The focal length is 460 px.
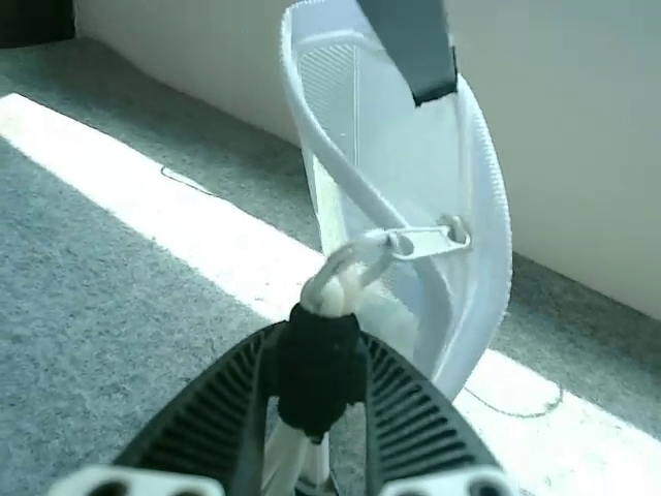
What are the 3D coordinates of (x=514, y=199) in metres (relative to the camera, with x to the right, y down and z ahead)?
(0.167, -0.047, 0.453)

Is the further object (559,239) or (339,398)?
(559,239)

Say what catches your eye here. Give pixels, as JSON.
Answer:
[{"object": "metal slider", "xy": [426, 241]}, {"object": "upright pouch", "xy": [413, 176]}]

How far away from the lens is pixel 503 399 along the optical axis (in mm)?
318

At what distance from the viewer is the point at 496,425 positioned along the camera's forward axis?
0.30 metres

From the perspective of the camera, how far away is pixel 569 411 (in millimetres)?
324

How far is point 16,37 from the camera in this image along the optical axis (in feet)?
1.94

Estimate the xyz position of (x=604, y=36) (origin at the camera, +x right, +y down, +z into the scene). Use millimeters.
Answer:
(201, -163, 357)

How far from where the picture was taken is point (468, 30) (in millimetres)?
403

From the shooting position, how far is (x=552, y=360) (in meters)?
0.36

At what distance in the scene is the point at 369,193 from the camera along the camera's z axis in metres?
0.13

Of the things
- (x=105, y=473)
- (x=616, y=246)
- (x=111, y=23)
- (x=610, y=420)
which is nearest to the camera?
(x=105, y=473)

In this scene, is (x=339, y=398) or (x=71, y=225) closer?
(x=339, y=398)

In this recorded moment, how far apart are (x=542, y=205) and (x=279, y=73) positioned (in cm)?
30.9

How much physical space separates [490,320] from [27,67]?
0.62 metres

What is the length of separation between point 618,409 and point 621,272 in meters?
0.15

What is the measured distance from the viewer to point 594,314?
1.377 feet

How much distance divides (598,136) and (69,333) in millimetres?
421
